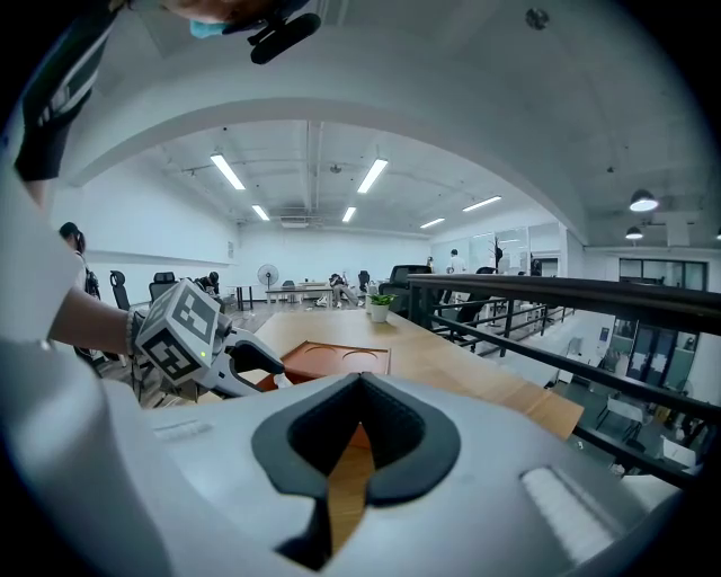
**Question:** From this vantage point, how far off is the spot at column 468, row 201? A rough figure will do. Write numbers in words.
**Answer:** Four hundred eighty-four centimetres.

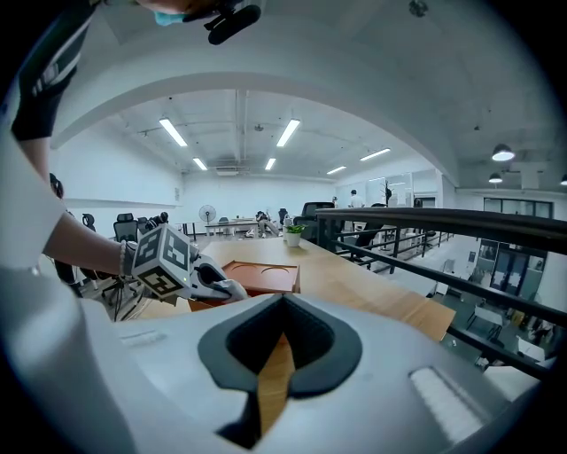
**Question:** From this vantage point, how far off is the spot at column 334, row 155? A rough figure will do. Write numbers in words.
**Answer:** Five hundred thirty-eight centimetres.

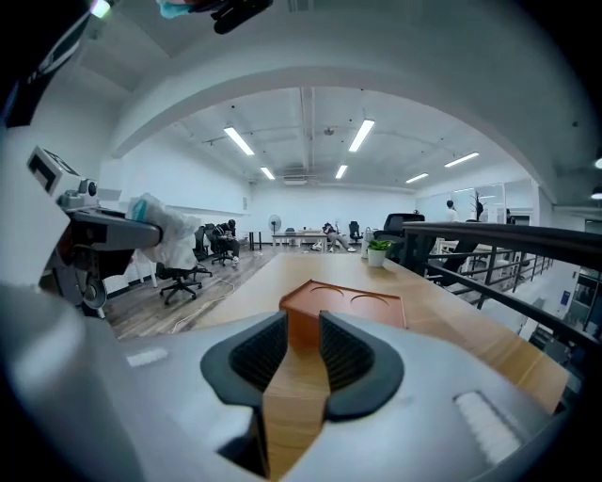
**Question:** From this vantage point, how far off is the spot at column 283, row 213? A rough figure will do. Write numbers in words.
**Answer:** Six hundred twenty-three centimetres.

